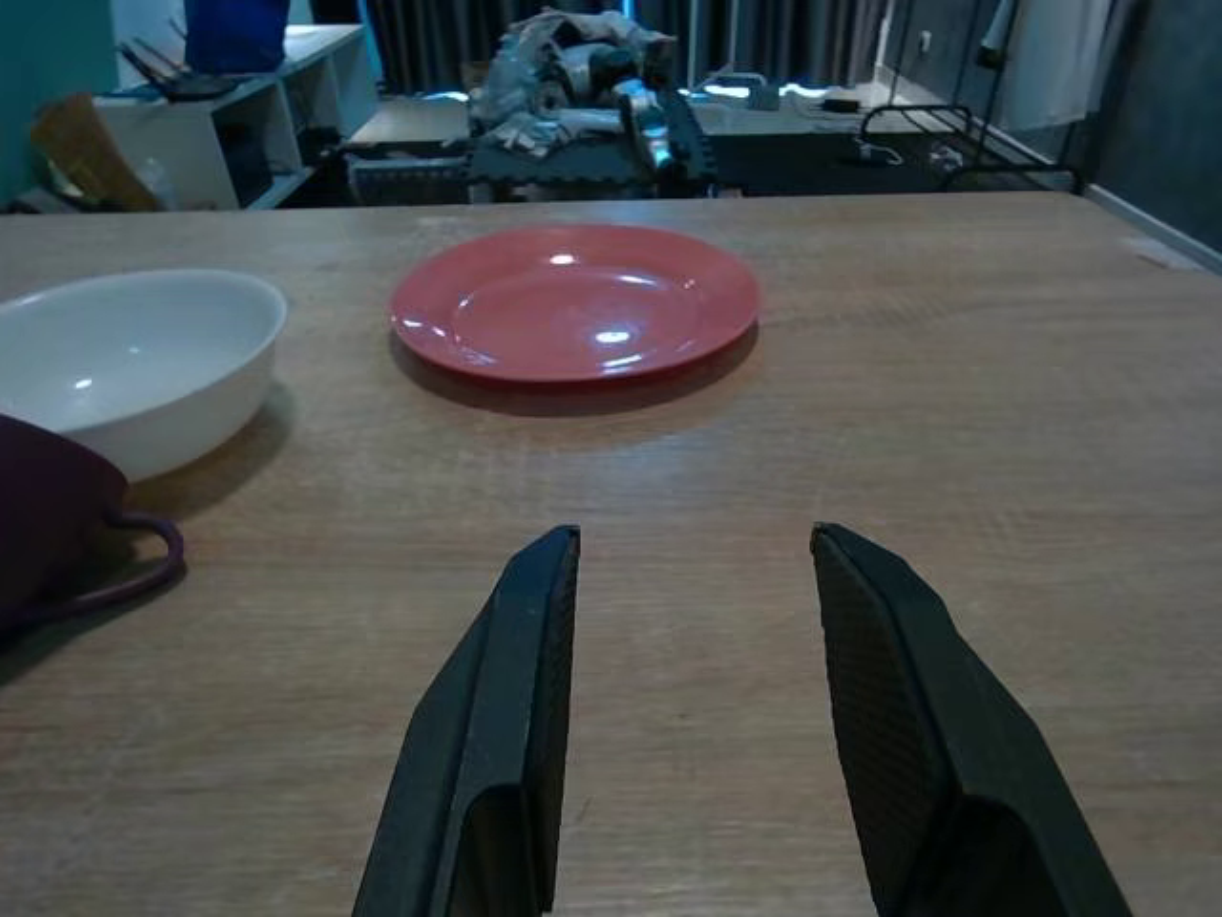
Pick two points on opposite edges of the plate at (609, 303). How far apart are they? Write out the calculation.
True size ~ 19.4 cm
Opposite edges: (392, 303), (758, 303)
Size in the image = 758 - 392 = 366 px
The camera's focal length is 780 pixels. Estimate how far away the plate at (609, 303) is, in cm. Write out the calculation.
Depth = focal length * true size / size in the image = 780 * 19.4 / 366 = 41.3 cm
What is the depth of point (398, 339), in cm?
41.3
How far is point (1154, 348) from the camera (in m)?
0.397
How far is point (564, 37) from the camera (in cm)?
177.2
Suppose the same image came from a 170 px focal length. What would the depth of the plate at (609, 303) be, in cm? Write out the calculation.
Depth = focal length * true size / size in the image = 170 * 19.4 / 366 = 9.0 cm
